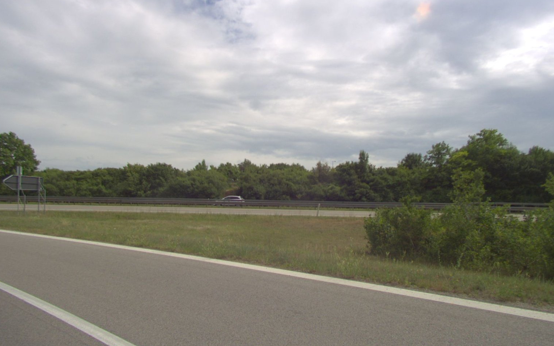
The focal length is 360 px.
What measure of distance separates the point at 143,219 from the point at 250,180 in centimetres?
3522

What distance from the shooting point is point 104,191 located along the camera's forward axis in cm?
6031

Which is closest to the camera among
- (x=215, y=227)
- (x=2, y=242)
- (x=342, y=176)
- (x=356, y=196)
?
(x=2, y=242)

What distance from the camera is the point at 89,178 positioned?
207ft

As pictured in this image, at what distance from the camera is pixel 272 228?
2228cm

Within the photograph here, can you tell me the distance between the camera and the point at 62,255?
8561mm

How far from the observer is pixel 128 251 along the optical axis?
9137mm

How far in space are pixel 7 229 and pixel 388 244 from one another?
15.7 metres

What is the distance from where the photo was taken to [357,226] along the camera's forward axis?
2375 cm

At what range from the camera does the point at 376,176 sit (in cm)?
6109

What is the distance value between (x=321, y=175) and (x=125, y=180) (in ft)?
115

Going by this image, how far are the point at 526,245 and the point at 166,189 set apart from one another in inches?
2128

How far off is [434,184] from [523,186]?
1197cm

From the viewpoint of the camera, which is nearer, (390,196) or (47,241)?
(47,241)

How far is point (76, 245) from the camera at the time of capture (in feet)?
34.3

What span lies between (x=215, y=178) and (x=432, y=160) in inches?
1430

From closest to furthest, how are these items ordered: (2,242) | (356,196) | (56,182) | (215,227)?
(2,242) → (215,227) → (356,196) → (56,182)

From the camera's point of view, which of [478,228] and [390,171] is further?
[390,171]

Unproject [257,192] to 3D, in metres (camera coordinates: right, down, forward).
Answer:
(-3.20, 2.97, 57.83)

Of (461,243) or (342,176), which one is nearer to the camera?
(461,243)

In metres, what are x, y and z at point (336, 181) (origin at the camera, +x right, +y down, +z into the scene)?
(9.95, 1.44, 61.92)

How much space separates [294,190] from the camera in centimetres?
5852

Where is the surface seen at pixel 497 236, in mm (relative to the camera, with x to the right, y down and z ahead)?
(7755, 2175, 13018)
